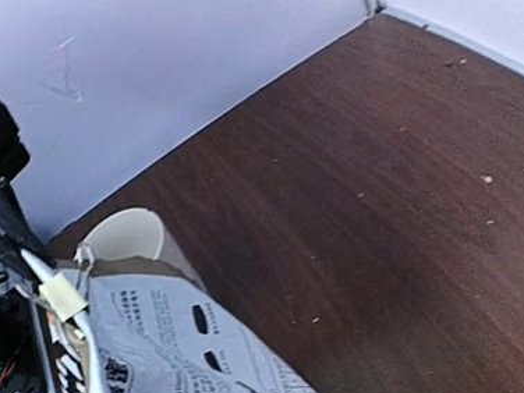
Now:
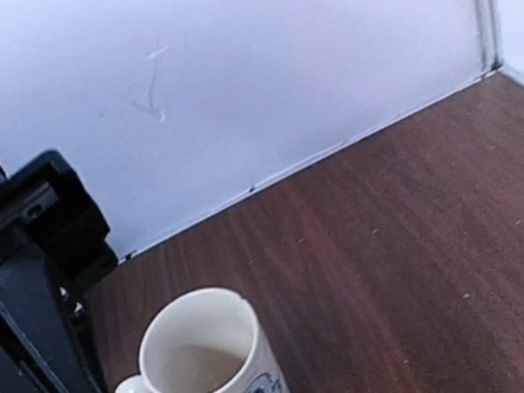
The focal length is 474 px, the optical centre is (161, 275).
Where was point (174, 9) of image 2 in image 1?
[77, 1]
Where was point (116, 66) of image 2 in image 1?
[33, 57]
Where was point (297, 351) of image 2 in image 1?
[218, 269]
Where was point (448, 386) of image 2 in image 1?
[353, 270]
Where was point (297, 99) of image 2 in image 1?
[196, 65]
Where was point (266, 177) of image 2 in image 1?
[181, 139]
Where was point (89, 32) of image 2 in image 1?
[7, 32]
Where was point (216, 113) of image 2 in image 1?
[126, 87]
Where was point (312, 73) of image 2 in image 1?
[207, 40]
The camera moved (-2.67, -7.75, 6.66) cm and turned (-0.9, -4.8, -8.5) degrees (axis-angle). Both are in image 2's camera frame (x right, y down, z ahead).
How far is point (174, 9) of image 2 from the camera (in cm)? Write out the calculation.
In image 1: (77, 1)
Lens distortion: too large to triangulate
Depth ≈ 48.8 cm
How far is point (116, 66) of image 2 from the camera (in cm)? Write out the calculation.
In image 1: (33, 57)
Lens distortion: too large to triangulate
Depth ≈ 52.6 cm
